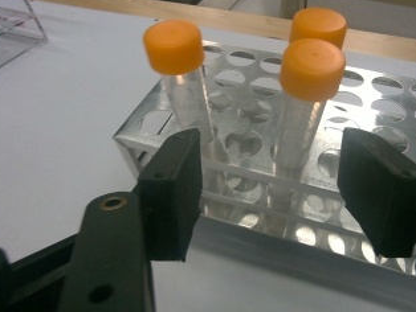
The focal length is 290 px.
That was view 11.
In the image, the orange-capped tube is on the right.
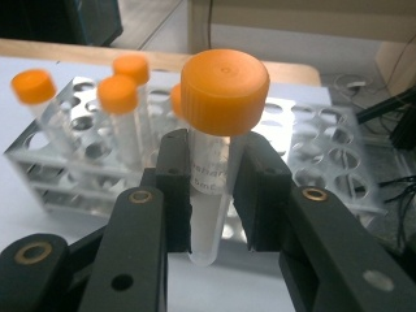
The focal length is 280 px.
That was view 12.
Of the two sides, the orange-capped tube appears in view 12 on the left.
